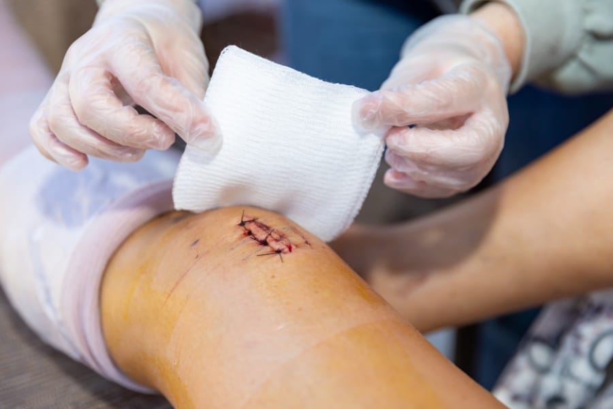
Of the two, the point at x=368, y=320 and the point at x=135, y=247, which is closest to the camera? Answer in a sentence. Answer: The point at x=368, y=320 is closer to the camera.
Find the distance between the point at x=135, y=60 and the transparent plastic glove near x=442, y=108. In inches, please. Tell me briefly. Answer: About 6 in, straight-line.
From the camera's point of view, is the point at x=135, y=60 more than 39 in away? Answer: No.
